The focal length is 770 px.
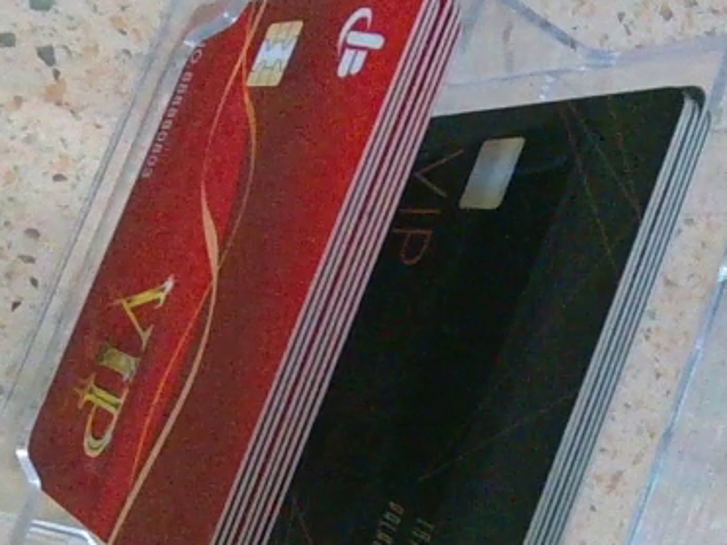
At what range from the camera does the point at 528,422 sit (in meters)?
0.08

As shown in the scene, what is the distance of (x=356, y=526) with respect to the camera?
0.318 feet

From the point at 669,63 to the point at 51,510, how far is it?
172 mm

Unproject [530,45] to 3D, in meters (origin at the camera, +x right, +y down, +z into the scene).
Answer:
(0.037, -0.050, 0.175)

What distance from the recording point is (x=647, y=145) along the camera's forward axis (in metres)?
0.09

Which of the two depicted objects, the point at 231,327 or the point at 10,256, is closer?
the point at 231,327

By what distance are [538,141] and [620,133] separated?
1.3 cm

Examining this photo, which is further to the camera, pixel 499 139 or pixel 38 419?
pixel 38 419

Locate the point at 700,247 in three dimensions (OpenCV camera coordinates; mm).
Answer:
(89, -7, 202)

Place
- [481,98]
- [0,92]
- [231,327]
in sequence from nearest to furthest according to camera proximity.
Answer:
[231,327]
[0,92]
[481,98]

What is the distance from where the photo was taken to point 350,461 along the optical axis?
4.06 inches

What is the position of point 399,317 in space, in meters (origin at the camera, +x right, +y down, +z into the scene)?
(0.005, 0.006, 0.107)

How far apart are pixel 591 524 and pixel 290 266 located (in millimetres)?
133

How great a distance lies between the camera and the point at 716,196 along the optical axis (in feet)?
0.67

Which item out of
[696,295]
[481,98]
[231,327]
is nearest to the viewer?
[231,327]

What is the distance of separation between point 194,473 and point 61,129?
0.231 feet

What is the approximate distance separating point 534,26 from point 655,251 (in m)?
0.10

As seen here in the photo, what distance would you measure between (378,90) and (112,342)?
58mm

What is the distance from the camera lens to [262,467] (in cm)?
8.7

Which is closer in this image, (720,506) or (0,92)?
(0,92)

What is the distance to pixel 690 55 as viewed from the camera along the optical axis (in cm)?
19.7

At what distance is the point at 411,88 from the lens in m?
0.09

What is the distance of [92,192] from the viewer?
13.4 centimetres
